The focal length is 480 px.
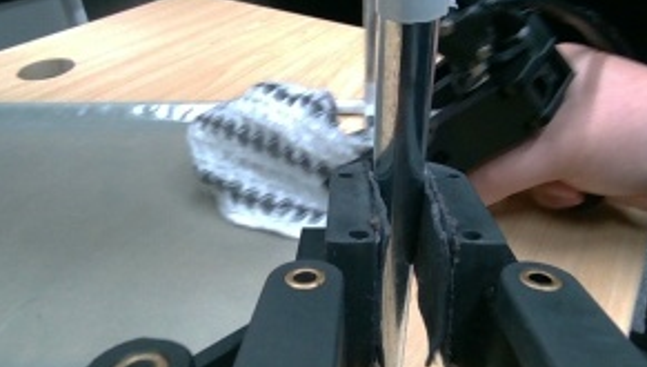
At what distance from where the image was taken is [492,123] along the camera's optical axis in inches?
8.45

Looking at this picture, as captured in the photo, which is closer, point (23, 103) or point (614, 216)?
point (614, 216)

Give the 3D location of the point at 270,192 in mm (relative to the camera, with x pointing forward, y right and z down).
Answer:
(276, -30, 5)

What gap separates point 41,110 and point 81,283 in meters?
0.216

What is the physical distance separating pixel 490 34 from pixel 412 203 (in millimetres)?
130

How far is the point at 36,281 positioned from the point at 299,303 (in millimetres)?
241

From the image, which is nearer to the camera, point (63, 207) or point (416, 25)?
point (416, 25)

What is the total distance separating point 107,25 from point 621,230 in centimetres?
55.8

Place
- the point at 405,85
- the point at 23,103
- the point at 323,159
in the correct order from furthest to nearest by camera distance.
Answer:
the point at 23,103 > the point at 323,159 > the point at 405,85

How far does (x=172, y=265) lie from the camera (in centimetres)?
26.1

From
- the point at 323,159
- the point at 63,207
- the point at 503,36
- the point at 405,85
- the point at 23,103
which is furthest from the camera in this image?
the point at 23,103

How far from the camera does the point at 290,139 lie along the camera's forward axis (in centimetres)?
26.2

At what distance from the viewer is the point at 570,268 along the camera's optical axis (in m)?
0.247

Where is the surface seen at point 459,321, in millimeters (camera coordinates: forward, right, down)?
(79, 22, 23)

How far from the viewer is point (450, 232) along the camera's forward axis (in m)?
0.080

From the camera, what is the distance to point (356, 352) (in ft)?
0.276

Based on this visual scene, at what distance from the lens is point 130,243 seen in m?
0.276

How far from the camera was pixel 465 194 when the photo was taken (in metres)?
0.092

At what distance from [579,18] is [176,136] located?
0.902ft

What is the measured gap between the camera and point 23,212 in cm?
30.2

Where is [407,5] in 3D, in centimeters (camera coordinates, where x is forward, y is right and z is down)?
(7.4, 1.3, -2.8)

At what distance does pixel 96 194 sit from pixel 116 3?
194.2 centimetres

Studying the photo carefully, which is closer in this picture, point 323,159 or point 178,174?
point 323,159
